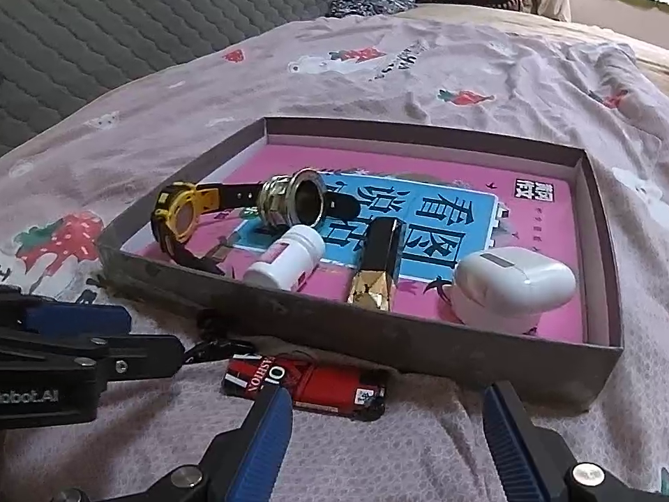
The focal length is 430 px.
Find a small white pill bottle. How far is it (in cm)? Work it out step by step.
Location: (295, 254)
Endpoints: (270, 246), (304, 281)
Apparent span = sqrt((304 - 270)**2 + (281 - 246)**2) = 49 px
Physical span ~ 2.6 cm
Distance from the camera = focal length * physical span / apparent span = 430 * 2.6 / 49 = 22.8 cm
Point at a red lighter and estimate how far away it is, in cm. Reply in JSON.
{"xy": [318, 386], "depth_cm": 19.1}
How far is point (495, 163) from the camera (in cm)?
34.6
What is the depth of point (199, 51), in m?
0.81
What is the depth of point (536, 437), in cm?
9.0
